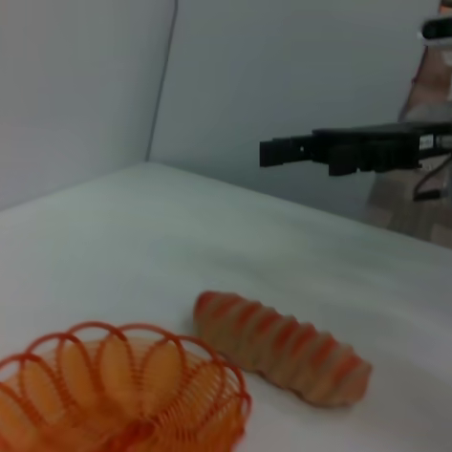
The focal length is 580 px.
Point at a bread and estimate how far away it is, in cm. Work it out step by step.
Position in the image: (296, 357)
Edge pixels: (194, 305), (365, 391)
Size in pixels = sqrt((365 - 194)**2 + (391 - 305)**2) = 191 px
Actual size ~ 13.9 cm
Depth = focal length * actual size / size in pixels = 580 * 13.9 / 191 = 42.2 cm
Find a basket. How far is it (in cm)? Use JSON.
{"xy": [126, 394], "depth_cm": 36.6}
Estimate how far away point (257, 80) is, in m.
0.862
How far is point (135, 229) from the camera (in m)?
0.659
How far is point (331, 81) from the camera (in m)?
0.838
